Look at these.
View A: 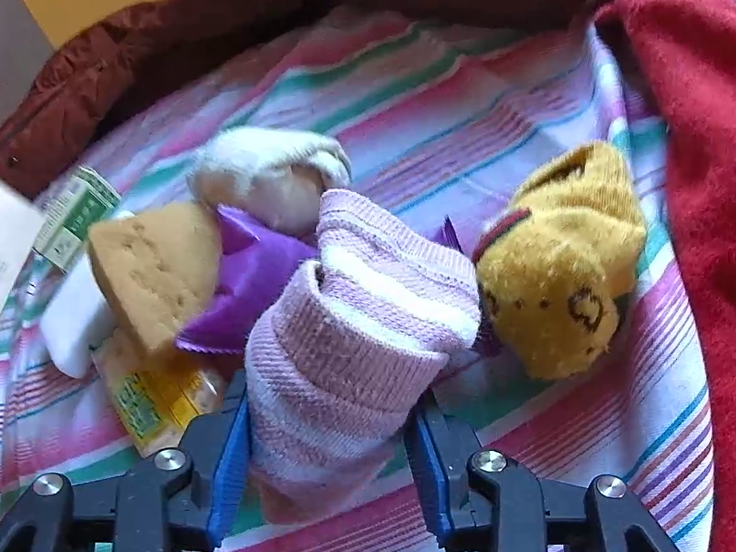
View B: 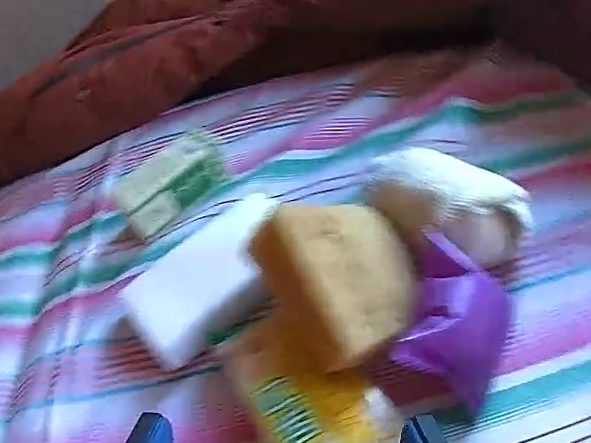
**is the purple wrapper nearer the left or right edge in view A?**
left

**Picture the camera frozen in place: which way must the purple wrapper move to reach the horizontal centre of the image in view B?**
left

